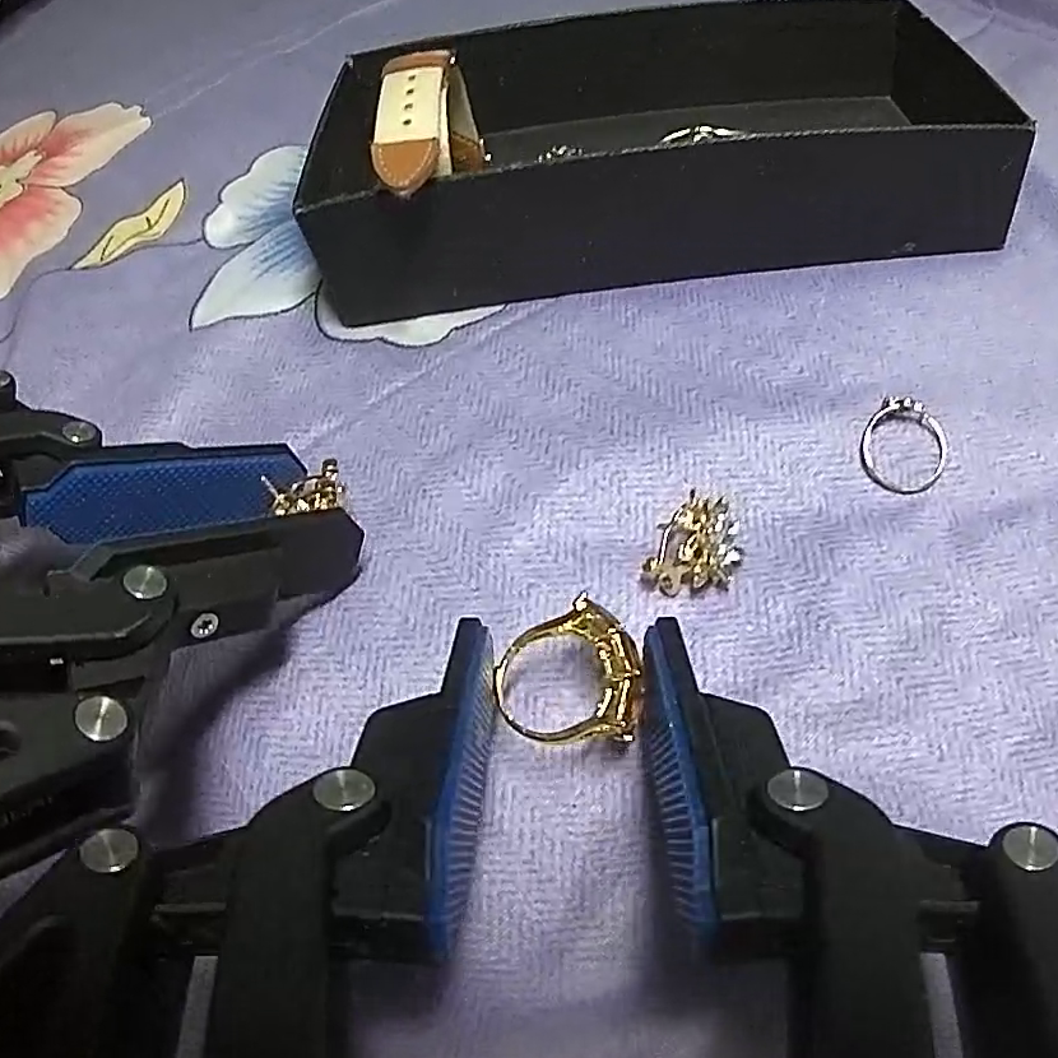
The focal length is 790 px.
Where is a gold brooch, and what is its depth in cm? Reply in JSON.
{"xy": [695, 556], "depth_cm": 14.6}
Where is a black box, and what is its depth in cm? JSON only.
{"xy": [872, 142], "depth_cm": 17.3}
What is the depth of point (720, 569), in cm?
14.6
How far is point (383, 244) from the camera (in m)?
0.191
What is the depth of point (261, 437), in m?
0.187
